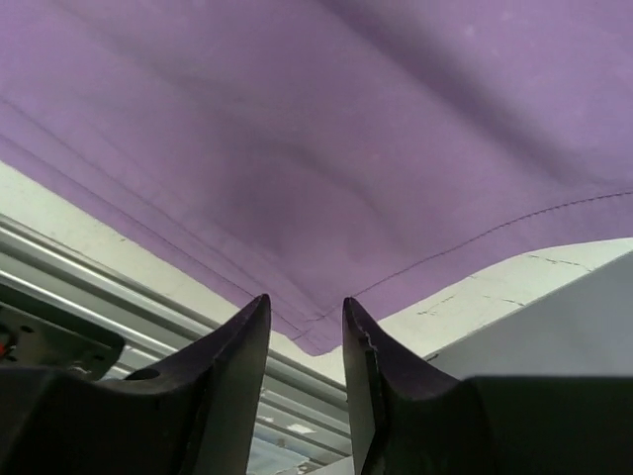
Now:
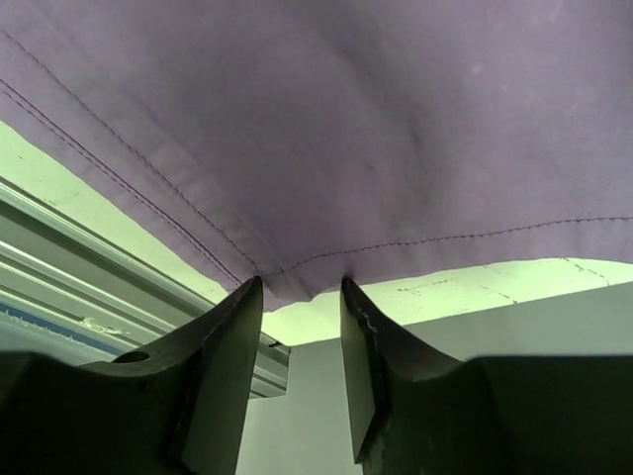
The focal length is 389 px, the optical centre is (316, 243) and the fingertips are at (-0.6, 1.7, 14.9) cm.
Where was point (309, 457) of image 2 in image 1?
out of view
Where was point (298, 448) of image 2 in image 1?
out of view
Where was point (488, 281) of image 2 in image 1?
[485, 290]
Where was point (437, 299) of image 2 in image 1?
[454, 316]
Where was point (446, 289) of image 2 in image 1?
[456, 305]
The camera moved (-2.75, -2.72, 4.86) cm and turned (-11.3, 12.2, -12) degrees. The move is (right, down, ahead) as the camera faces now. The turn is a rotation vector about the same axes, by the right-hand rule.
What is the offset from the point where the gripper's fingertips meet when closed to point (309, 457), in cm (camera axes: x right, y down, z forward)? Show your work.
Same point in image 1: out of view, so can't triangulate
Estimated depth ≈ 23.7 cm
Right of the camera ≈ -0.5 cm
Down from the camera ≈ 13.2 cm
Offset = (right, down, depth) − fingertips = (-0.5, 13.2, 23.7) − (-0.6, 1.7, 14.9) = (0.1, 11.5, 8.8) cm
Would closing now pinch that exact spot? no
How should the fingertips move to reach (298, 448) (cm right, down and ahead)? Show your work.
Same point in image 1: out of view, so can't triangulate
Estimated depth ≈ 24.4 cm
Right of the camera ≈ -1.2 cm
Down from the camera ≈ 13.0 cm
Offset = (right, down, depth) − fingertips = (-1.2, 13.0, 24.4) − (-0.6, 1.7, 14.9) = (-0.6, 11.3, 9.5) cm
Would closing now pinch that exact spot? no
